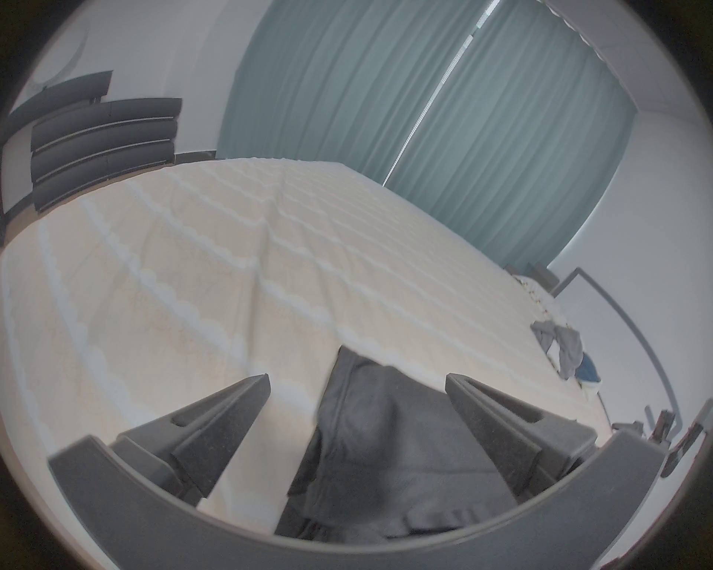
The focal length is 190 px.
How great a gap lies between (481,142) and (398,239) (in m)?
1.308

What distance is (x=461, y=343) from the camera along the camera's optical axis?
267 millimetres

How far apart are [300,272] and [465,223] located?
1522 mm

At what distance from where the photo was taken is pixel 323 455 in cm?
9.9

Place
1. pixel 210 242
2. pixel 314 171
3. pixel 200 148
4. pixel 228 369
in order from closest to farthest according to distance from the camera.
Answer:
1. pixel 228 369
2. pixel 210 242
3. pixel 314 171
4. pixel 200 148

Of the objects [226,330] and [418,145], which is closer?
[226,330]

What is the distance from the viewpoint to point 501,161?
3.376 ft

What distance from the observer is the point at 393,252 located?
0.387m

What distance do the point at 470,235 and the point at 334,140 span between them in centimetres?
128.7

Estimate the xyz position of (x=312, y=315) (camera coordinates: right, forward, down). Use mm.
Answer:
(-41, 184, 30)

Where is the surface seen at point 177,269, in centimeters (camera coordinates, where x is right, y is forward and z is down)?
(-16.7, 14.0, -1.4)

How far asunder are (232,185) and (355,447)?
0.424 metres

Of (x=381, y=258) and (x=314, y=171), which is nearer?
(x=381, y=258)

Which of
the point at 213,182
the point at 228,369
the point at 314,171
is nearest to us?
the point at 228,369

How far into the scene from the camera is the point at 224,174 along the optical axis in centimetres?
31.6

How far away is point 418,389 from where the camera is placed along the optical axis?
6.57 inches

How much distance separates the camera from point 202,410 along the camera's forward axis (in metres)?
0.049

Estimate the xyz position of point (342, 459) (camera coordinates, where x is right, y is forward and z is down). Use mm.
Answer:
(-8, 99, 116)

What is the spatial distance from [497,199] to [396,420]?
1.671m

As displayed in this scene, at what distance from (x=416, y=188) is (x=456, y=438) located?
1.469m

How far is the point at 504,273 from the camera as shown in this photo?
1.085m

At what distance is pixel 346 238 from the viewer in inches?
13.15

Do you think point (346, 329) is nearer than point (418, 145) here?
Yes
